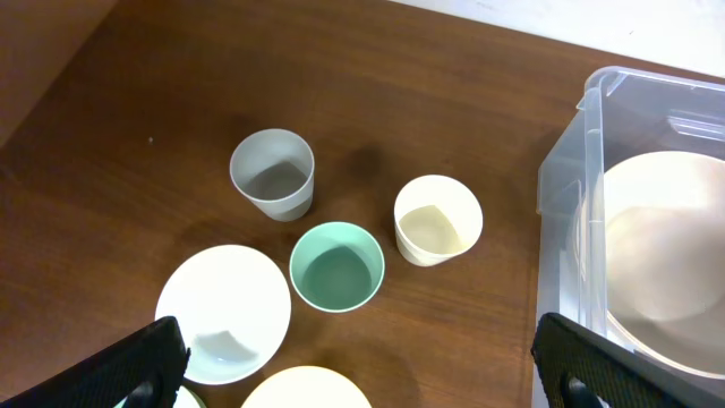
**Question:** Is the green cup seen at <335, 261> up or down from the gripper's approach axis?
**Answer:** Down

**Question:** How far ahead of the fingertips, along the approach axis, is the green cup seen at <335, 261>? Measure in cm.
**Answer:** About 25 centimetres

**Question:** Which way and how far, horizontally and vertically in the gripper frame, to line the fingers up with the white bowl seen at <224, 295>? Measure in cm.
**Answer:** Left 14 centimetres / down 17 centimetres

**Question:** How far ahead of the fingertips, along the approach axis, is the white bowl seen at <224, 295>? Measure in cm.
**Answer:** About 22 centimetres

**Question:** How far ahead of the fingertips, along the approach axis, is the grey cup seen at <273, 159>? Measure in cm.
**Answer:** About 30 centimetres

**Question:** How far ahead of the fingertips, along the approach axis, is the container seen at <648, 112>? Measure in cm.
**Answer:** About 27 centimetres

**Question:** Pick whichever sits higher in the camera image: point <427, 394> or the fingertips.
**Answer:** The fingertips

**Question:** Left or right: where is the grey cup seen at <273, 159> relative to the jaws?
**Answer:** Left

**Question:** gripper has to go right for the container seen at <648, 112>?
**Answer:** Yes

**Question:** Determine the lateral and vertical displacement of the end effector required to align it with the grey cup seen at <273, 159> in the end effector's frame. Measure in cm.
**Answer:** Left 10 centimetres / down 6 centimetres

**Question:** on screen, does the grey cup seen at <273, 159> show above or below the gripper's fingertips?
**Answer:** Above

